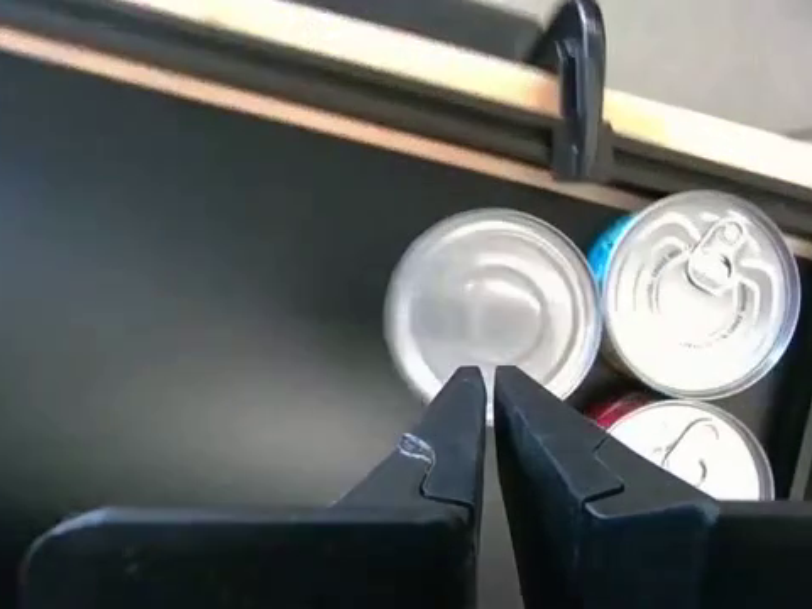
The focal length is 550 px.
To put the pull-tab tin @ x=702, y=293 where the black clamp is, should it go right or left in the photo?
=> left
Which vertical image direction gets the gripper out of the way of the black clamp?
=> down
Image question: is the pull-tab tin @ x=702, y=293 up or down from the black clamp?
=> down
